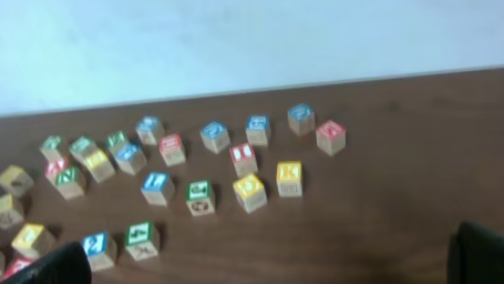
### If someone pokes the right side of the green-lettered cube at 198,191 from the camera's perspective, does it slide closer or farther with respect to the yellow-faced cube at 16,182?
Closer

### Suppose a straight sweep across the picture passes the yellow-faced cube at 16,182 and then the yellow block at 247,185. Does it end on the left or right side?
Right

